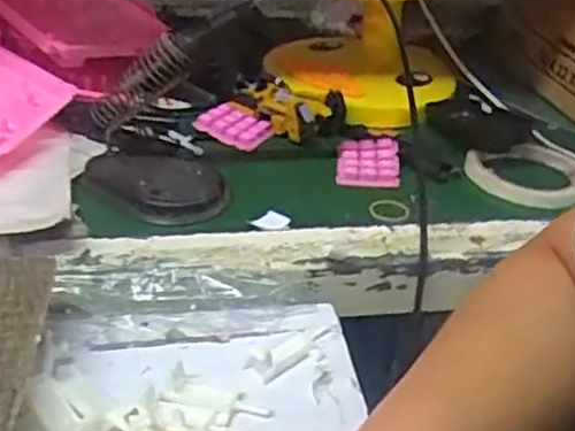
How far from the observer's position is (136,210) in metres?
0.555

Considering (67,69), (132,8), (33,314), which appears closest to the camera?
(33,314)

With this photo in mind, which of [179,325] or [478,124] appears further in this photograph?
[478,124]

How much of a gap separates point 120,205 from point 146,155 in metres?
0.078

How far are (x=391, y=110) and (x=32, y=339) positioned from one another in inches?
17.22

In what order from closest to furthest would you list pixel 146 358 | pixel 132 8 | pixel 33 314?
pixel 33 314, pixel 146 358, pixel 132 8

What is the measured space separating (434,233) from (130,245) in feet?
0.685

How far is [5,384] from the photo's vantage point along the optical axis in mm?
359

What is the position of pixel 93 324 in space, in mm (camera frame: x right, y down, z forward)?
(-116, 66, 460)

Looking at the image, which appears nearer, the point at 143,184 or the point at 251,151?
the point at 143,184

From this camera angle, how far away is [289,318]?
47.5cm

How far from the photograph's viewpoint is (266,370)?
42.7 centimetres

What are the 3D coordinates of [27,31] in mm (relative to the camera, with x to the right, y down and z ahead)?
(-236, -167, 695)

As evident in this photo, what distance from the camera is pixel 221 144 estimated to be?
665 millimetres

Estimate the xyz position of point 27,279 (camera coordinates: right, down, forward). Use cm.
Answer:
(-14.3, 3.5, 42.1)

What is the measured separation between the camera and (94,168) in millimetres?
603

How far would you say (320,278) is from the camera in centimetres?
50.8

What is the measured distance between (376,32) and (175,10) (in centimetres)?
33.4

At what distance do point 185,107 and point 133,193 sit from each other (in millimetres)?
170

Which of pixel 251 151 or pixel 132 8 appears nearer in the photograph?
pixel 251 151

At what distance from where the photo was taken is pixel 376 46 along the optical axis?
821mm

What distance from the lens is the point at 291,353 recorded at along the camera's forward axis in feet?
1.469
